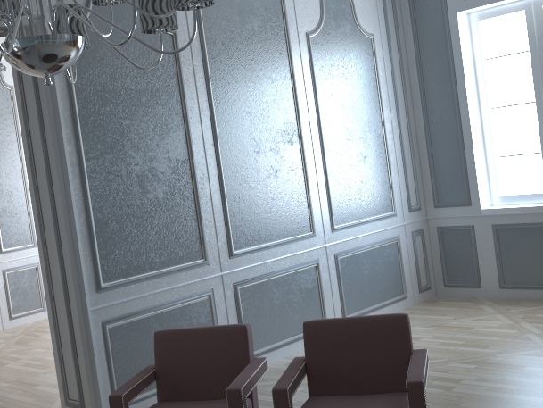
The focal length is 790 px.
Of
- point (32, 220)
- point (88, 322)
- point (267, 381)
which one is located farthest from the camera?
point (32, 220)

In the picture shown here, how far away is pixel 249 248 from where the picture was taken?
5.09 m

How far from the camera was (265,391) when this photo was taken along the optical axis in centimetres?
460

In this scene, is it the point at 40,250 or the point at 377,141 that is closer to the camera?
the point at 40,250

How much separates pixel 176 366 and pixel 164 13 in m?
1.72

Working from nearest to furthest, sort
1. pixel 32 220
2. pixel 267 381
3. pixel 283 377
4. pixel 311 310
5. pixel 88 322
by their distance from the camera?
pixel 283 377 < pixel 88 322 < pixel 267 381 < pixel 311 310 < pixel 32 220

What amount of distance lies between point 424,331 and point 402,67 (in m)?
2.20

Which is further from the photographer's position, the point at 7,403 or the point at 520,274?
the point at 520,274

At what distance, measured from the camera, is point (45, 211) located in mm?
4253

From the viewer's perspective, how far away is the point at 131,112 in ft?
14.7

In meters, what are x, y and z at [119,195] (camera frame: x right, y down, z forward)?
(-0.85, -0.04, 4.38)

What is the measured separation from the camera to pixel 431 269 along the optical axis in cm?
663

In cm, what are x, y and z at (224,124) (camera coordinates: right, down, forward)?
(-30, -50, 500)

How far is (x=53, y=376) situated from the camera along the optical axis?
5594 mm

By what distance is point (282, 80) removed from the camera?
542 cm

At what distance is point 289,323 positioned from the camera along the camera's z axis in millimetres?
5337

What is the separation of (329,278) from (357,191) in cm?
73

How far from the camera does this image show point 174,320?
15.2ft

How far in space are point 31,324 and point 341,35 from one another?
167 inches

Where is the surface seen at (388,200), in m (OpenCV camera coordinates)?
(0.91, -0.03, 6.24)

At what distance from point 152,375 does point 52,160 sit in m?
1.32

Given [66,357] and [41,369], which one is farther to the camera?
[41,369]

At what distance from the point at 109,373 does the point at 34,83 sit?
63.3 inches
